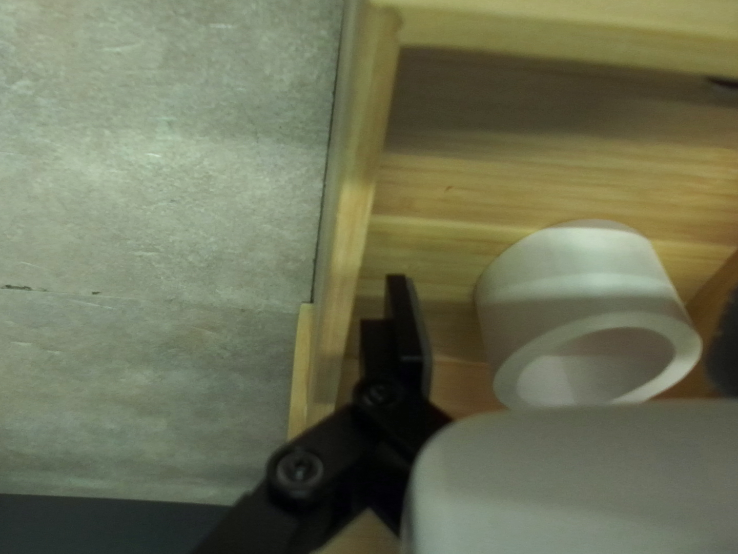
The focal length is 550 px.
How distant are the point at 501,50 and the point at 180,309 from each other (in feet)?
0.66

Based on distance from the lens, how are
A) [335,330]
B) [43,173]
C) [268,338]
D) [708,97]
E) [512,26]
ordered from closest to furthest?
[512,26] < [335,330] < [708,97] < [43,173] < [268,338]

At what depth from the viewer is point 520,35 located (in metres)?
0.08

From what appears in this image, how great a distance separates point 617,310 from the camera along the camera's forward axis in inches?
6.86

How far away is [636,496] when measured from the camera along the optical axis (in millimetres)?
70

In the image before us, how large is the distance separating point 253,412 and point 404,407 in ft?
0.81

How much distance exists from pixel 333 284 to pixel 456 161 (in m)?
0.07

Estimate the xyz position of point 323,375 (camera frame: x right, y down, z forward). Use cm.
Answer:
(-1.2, 2.6, 14.4)

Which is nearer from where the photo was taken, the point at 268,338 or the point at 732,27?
the point at 732,27

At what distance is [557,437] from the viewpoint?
0.259ft

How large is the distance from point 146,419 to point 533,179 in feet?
0.91

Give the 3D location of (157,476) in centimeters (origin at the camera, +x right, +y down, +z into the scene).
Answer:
(-16.6, 15.7, 42.1)

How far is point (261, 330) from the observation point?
0.26m

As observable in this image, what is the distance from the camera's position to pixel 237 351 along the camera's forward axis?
0.28 meters

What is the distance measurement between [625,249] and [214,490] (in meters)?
0.38

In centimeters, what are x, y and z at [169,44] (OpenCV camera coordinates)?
(-5.5, -6.4, 14.8)

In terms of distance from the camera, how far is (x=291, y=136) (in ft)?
0.57

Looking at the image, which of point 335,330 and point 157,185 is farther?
point 157,185

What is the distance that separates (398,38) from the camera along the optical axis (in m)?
0.08

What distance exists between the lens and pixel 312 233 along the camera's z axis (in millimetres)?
208

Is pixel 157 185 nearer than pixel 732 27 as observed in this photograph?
No

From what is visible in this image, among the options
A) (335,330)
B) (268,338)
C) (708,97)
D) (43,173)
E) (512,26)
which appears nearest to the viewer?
(512,26)
